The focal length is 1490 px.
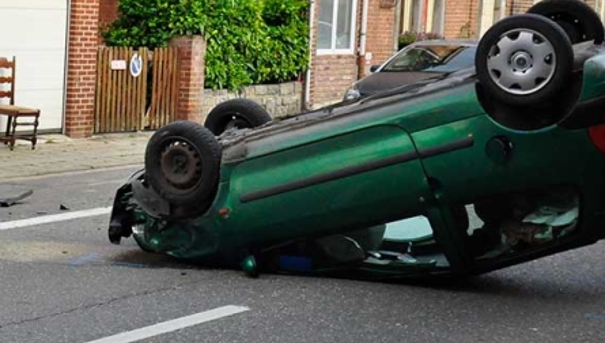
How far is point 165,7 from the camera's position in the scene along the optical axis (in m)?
21.0

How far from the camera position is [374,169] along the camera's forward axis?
8804mm

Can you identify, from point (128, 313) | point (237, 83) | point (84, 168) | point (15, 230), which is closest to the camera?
point (128, 313)

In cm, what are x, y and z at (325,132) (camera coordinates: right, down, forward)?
(14, -23, 898)

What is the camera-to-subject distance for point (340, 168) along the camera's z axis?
8.90 m

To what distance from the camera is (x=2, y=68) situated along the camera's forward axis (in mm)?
18173

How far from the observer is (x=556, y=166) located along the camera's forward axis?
850 centimetres

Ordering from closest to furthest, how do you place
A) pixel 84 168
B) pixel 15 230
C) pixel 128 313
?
pixel 128 313 → pixel 15 230 → pixel 84 168

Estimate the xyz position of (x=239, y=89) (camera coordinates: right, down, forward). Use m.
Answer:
(-0.92, -1.21, 21.93)

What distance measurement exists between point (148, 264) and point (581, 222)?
2.90 m

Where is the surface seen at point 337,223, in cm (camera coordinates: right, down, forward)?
(21, 31, 896)

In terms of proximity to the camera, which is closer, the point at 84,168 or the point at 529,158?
the point at 529,158

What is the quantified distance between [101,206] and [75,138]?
612 centimetres

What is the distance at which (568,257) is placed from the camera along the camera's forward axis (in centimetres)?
1097

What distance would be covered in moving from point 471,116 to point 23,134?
1077 centimetres

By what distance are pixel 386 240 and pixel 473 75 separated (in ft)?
4.02

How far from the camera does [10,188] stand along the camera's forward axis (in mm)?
14344

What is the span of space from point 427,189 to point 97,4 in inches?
456

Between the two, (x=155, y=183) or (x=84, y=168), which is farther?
(x=84, y=168)

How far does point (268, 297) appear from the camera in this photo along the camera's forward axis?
8933 mm

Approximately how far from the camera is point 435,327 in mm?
8360

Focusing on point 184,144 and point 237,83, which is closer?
point 184,144

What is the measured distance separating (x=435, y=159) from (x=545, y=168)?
2.08 ft
